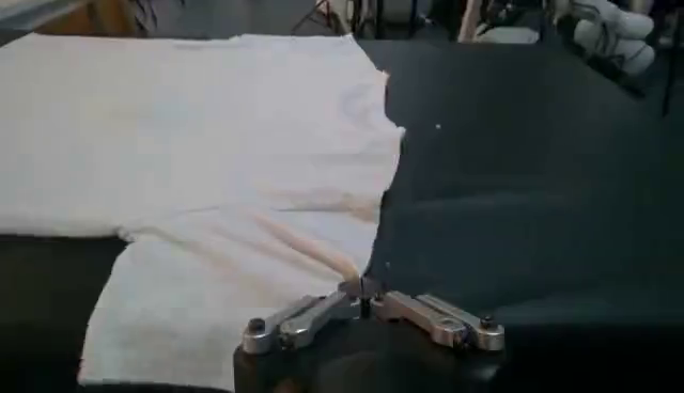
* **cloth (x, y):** <215, 161>
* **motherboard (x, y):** can't see any motherboard
